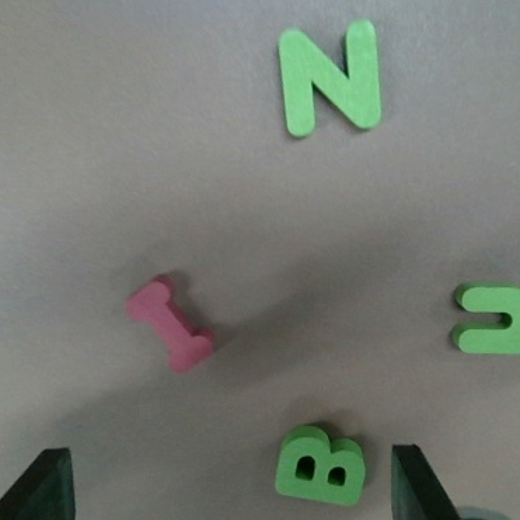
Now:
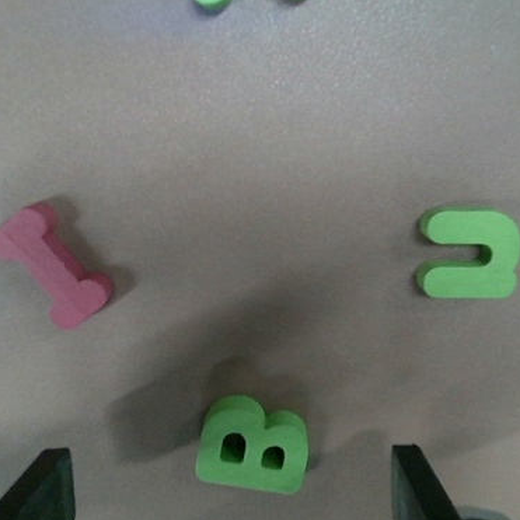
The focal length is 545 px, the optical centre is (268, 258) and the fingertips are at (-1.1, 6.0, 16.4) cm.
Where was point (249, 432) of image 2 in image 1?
[318, 455]
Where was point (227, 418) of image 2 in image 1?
[301, 444]
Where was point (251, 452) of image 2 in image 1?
[319, 471]
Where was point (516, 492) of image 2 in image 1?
out of view
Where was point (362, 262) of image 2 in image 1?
[409, 323]
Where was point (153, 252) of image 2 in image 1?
[247, 313]
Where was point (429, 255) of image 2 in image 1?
[462, 319]
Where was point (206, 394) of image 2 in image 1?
[285, 424]
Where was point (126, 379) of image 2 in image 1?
[222, 411]
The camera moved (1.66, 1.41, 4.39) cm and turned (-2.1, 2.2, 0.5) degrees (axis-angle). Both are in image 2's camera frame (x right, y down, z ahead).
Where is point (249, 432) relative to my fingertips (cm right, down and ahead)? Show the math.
In image 1: (318, 455)
Lens distortion: small
With the camera's turn undone = (318, 455) rotated by (2.1, -2.2, -0.5) degrees = (298, 432)
Parallax in x = 298 − 249 = 49 px
Pixels from centre = 298 − 268 = 30 px
Depth = (focal length × move right − pixels from centre × move ahead) / parallax = (545 × 1.66 − 30 × 4.39) / 49 = (904.7 − 131.7) / 49 = 773 / 49 = 15.8 cm
Right of the camera = (x − centre x) × depth / focal length = (249 − 268) × 15.8 / 545 = -0.6 cm
Down from the camera = (y − centre y) × depth / focal length = (432 − 258) × 15.8 / 545 = 5.0 cm
Offset = (right, down, depth) − fingertips = (-0.6, 5.0, 15.8) − (-1.1, 6.0, 16.4) = (0.5, -1.0, -0.6) cm
Between the fingers? yes
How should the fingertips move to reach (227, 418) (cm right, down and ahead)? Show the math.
In image 1: (301, 444)
Lens distortion: small
With the camera's turn undone = (301, 444) rotated by (2.1, -2.2, -0.5) degrees = (281, 421)
Parallax in x = 281 − 227 = 54 px
Pixels from centre = 281 − 268 = 13 px
Depth = (focal length × move right − pixels from centre × move ahead) / parallax = (545 × 1.66 − 13 × 4.39) / 54 = (904.7 − 57.07) / 54 = 847.63 / 54 = 15.7 cm
Right of the camera = (x − centre x) × depth / focal length = (227 − 268) × 15.7 / 545 = -1.2 cm
Down from the camera = (y − centre y) × depth / focal length = (418 − 258) × 15.7 / 545 = 4.6 cm
Offset = (right, down, depth) − fingertips = (-1.2, 4.6, 15.7) − (-1.1, 6.0, 16.4) = (-0.1, -1.4, -0.7) cm
Between the fingers? maybe
